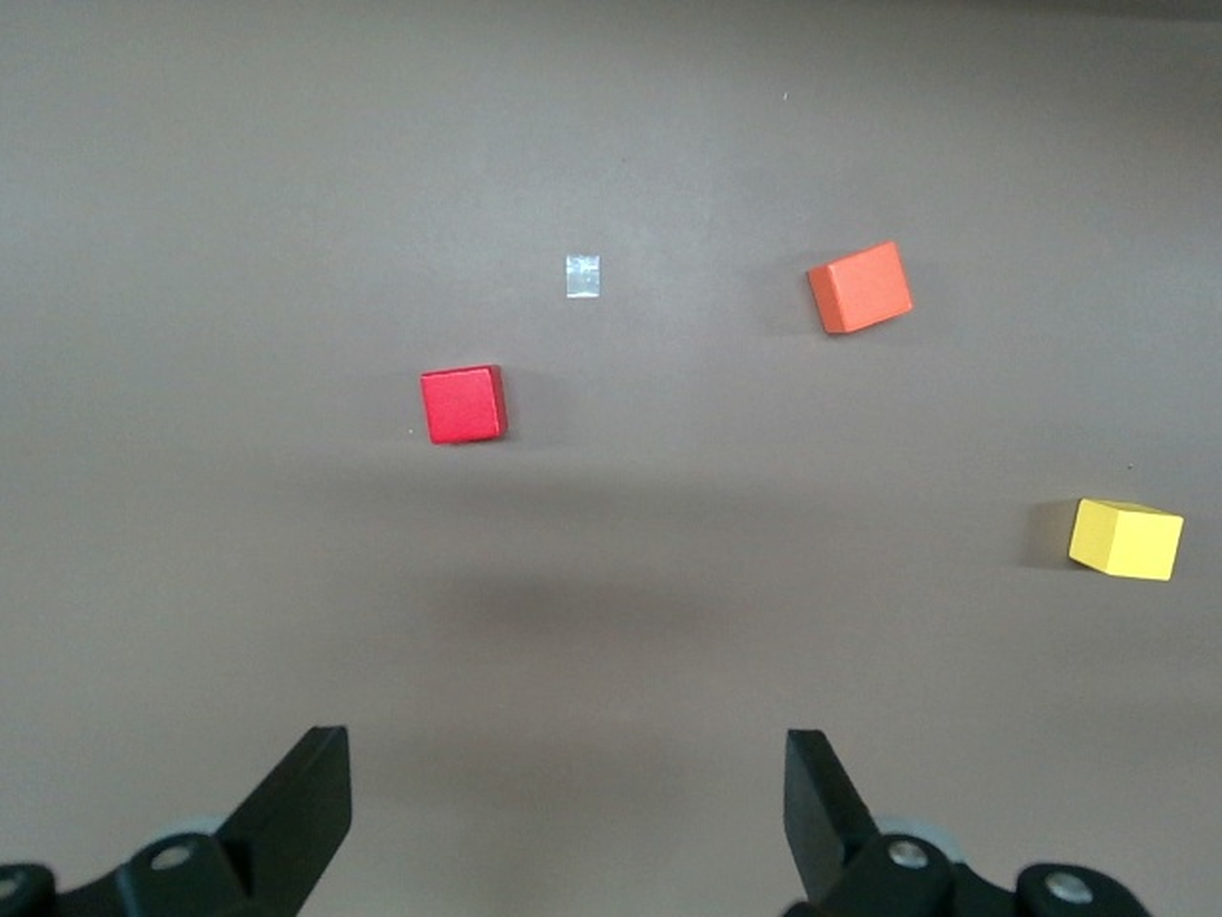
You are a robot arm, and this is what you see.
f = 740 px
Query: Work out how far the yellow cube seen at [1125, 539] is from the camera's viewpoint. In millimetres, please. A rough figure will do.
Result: 543
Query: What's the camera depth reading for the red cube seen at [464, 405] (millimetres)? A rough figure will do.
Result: 518
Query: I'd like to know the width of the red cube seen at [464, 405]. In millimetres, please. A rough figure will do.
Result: 56
